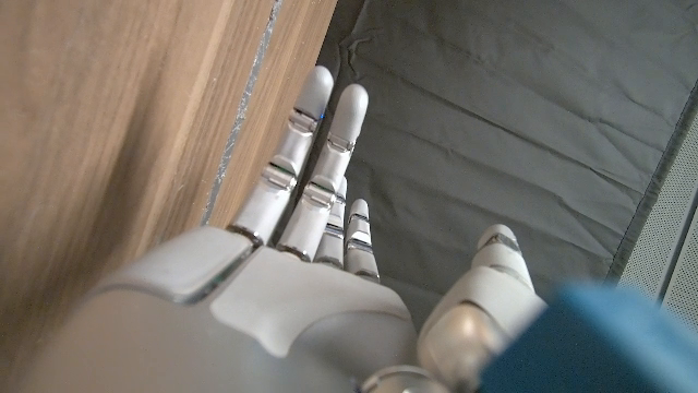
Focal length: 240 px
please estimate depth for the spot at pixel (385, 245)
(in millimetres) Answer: 518
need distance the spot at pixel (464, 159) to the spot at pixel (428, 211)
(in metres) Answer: 0.128
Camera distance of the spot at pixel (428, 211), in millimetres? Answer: 521
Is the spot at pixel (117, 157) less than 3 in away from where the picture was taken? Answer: no
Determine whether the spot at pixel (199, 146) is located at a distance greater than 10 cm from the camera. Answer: yes
